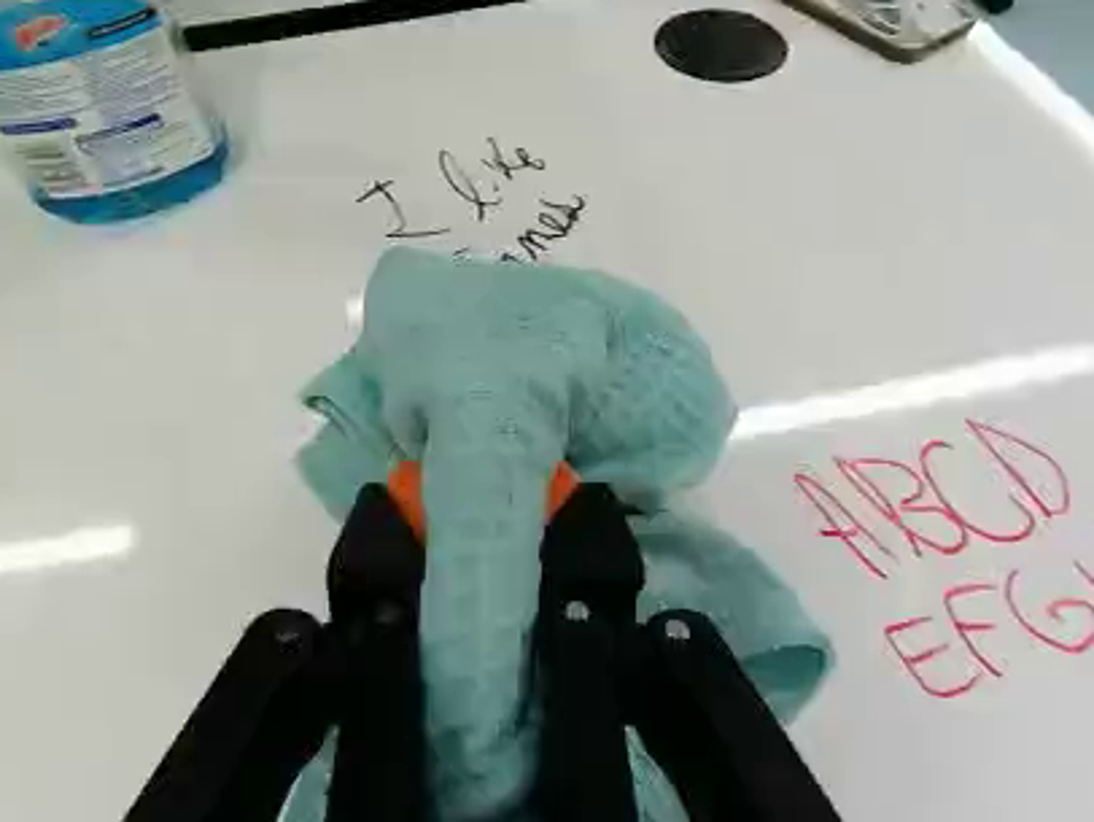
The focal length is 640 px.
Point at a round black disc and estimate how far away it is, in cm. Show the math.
Location: (718, 47)
Endpoints: (656, 45), (785, 45)
Apparent size = 785 - 656 = 129 px
Actual size ≈ 8.8 cm
Distance from the camera = focal length × actual size / apparent size = 640 × 8.8 / 129 = 43.7 cm
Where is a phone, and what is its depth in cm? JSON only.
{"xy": [904, 20], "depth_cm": 43.7}
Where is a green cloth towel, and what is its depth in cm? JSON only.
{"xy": [486, 373], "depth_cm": 14.7}
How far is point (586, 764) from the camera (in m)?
0.099
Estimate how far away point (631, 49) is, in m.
0.448
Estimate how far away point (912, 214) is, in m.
0.349
